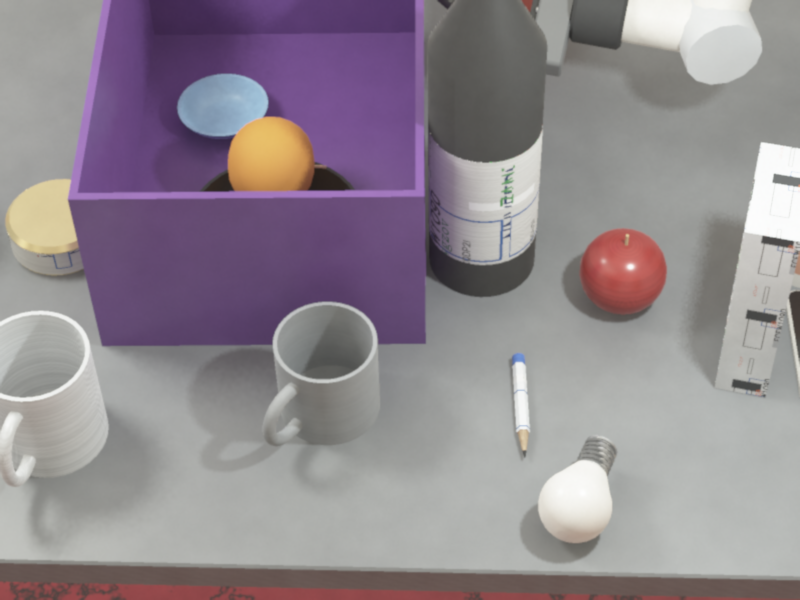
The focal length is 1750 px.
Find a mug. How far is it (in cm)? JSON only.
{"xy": [53, 418], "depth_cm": 127.1}
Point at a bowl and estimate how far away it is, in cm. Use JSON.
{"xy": [222, 105], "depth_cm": 157.4}
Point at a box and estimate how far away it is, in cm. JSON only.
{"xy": [763, 273], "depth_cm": 125.5}
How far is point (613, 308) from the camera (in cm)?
138.8
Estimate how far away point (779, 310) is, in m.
1.28
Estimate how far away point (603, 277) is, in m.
1.38
